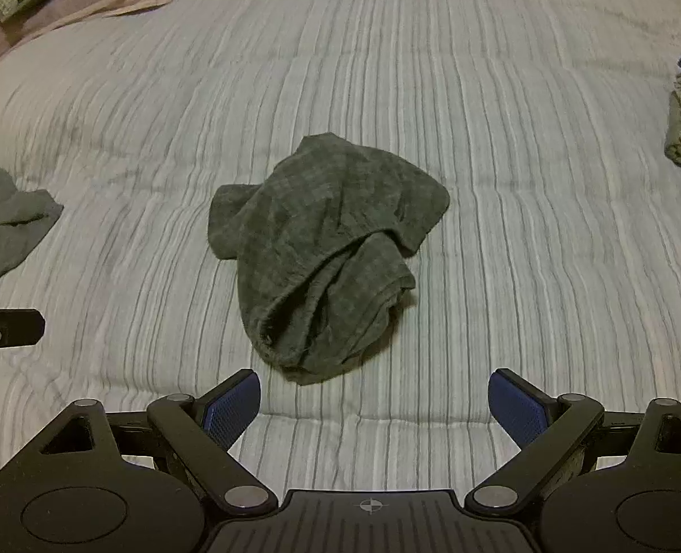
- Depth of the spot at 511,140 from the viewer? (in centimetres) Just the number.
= 46.8
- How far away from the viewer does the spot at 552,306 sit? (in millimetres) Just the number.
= 366
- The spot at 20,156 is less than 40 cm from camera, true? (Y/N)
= N
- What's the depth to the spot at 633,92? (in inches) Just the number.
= 19.2
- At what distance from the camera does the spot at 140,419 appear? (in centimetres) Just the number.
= 8.4
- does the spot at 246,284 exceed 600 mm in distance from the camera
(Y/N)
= N
